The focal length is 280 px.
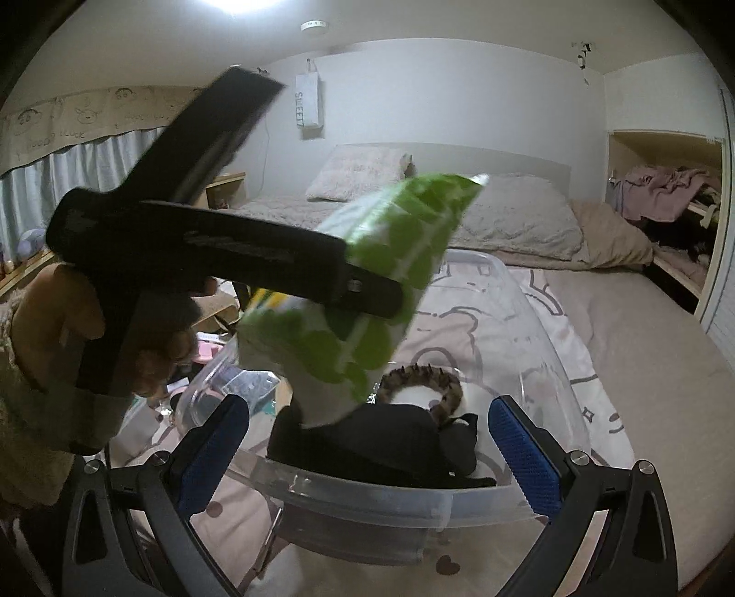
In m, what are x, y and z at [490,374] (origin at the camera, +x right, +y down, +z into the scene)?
(0.208, 0.101, 0.453)

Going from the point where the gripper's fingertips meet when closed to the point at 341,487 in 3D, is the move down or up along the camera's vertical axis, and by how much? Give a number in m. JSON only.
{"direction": "down", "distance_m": 0.043}

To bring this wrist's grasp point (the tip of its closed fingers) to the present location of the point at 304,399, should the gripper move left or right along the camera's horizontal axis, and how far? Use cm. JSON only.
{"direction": "left", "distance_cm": 3.0}

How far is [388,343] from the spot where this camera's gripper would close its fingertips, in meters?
0.025

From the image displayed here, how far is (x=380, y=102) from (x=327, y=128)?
290mm

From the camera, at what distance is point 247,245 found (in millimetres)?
77

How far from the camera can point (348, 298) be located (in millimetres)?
114

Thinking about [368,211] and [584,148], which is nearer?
[368,211]

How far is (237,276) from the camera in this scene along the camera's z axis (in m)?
0.079

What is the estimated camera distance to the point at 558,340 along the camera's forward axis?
49.9cm

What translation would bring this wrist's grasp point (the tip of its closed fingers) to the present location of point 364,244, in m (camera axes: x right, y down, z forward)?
(-0.004, -0.070, 0.000)

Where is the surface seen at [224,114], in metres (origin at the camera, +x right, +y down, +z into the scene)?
(-0.057, -0.078, 0.078)

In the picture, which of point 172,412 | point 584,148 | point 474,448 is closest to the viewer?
point 474,448

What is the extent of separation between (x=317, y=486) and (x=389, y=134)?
1370mm

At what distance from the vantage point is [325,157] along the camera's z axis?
1.238 metres

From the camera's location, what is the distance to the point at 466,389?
16.95 inches

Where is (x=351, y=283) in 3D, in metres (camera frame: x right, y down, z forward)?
(-0.007, -0.013, 0.110)

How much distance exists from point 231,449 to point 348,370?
0.058 meters

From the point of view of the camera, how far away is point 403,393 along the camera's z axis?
43.0 centimetres

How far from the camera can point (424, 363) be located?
50.2cm

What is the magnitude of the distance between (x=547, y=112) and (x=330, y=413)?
1498 mm

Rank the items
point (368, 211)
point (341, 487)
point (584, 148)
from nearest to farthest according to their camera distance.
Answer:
point (341, 487) → point (368, 211) → point (584, 148)

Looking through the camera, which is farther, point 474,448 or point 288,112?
point 288,112

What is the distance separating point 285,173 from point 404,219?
57.24 inches

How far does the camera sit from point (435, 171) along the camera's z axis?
116.3 centimetres

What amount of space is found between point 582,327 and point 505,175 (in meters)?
0.801

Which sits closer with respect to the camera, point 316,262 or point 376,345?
point 316,262
